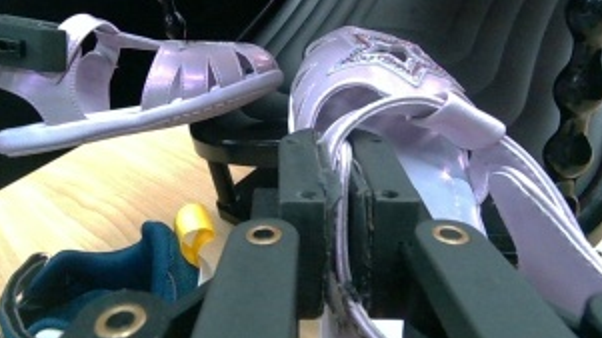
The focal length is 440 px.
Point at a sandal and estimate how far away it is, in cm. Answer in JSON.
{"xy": [211, 77], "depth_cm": 24.6}
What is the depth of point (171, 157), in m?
0.490
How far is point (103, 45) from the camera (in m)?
0.259
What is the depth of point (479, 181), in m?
0.138
